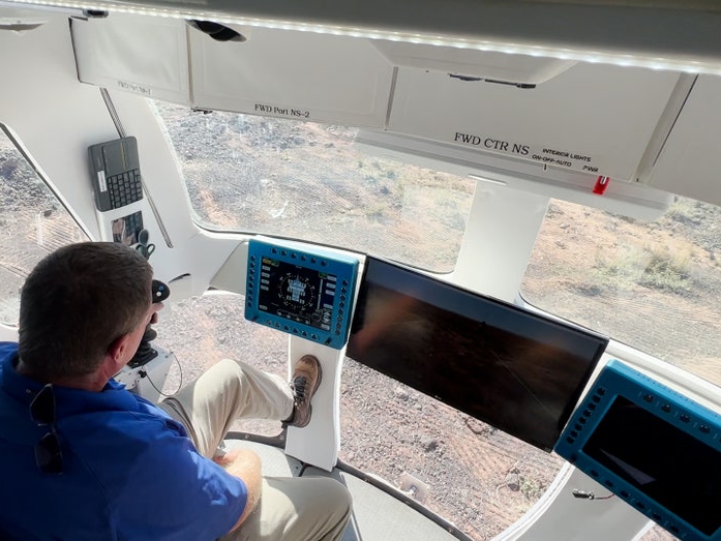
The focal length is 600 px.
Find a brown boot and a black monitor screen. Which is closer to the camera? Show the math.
Brown boot: pixel (303, 390), depth: about 166.5 cm
Black monitor screen: pixel (473, 351), depth: about 119.5 cm
Comparison: 119.5 < 166.5
Closer: black monitor screen
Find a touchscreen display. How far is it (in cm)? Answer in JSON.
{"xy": [670, 466], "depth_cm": 100.2}
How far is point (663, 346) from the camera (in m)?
1.346
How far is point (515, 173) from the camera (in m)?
1.046
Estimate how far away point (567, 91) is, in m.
0.893
